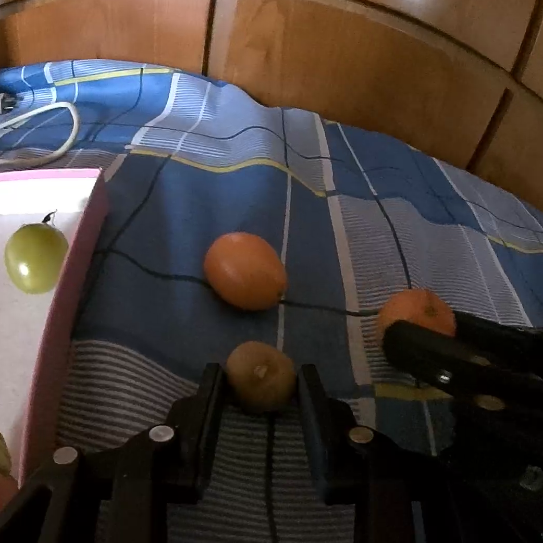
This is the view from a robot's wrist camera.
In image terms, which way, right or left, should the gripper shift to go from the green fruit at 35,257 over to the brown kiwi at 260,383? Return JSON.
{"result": "right"}
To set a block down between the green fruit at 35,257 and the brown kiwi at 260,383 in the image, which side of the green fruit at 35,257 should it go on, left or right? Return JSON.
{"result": "right"}
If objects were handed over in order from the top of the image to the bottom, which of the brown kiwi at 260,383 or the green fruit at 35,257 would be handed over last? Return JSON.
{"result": "the brown kiwi"}
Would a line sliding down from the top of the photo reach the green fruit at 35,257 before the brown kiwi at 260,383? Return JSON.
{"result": "yes"}
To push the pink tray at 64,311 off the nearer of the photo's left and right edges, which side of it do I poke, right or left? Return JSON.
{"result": "right"}
